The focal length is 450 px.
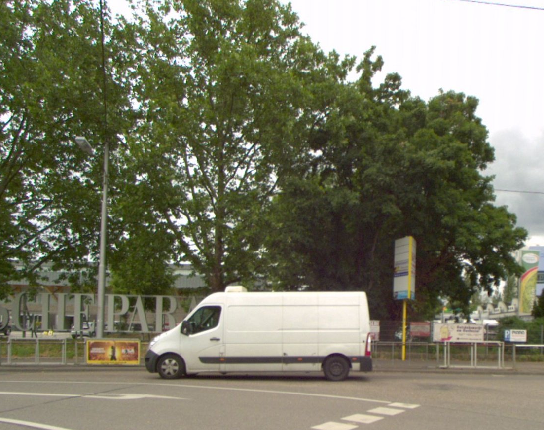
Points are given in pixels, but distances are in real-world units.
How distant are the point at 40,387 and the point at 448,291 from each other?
618 inches

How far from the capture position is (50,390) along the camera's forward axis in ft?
34.9

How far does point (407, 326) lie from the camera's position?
20.5 metres

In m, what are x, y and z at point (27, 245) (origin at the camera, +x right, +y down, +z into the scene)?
(-11.27, 1.68, 23.23)

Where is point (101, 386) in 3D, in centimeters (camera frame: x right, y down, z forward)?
(-423, 429, 1127)

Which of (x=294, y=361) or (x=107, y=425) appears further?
(x=294, y=361)

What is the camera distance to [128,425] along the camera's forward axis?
6792 millimetres

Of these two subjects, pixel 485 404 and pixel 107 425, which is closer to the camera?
pixel 107 425

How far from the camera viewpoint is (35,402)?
8945 mm

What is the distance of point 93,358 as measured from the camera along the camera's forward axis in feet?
53.2

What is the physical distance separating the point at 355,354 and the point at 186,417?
5199 millimetres

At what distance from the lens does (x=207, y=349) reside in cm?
1153

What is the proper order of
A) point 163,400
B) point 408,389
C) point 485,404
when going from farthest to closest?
point 408,389 → point 163,400 → point 485,404

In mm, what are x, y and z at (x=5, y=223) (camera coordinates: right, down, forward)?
(-11897, 677, 22927)

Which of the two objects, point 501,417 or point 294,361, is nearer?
point 501,417

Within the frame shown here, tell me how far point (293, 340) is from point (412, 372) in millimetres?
5705

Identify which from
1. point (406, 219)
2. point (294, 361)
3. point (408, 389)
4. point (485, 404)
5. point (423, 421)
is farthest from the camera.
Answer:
point (406, 219)

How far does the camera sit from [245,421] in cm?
682

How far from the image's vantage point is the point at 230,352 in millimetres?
11415

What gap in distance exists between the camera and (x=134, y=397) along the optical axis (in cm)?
936

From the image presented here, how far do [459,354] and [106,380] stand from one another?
44.7ft

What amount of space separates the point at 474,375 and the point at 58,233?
25.3m

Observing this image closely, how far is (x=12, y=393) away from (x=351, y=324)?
796 centimetres
